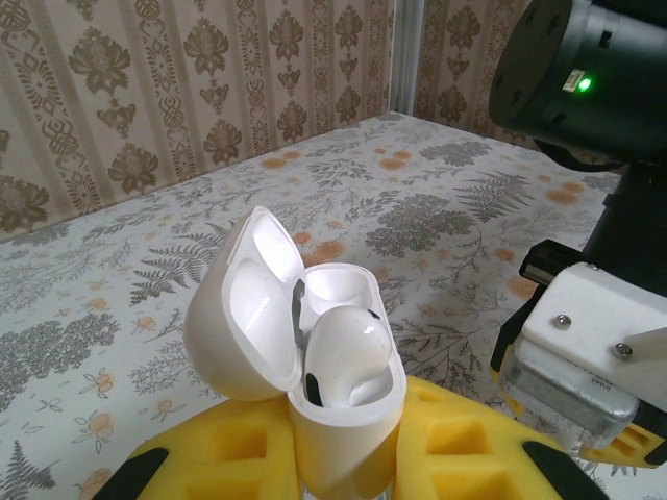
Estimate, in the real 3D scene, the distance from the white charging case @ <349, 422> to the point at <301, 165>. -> 58.4 cm
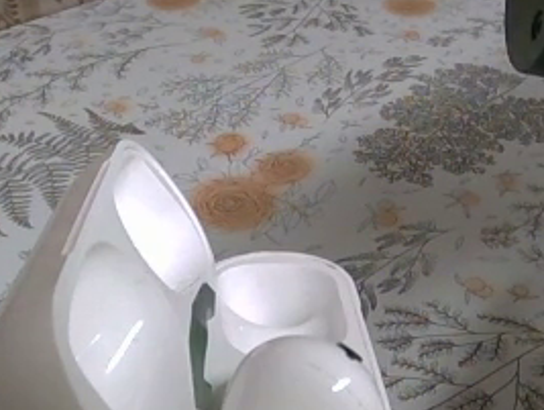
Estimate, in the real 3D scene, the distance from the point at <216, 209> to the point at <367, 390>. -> 33.8 cm
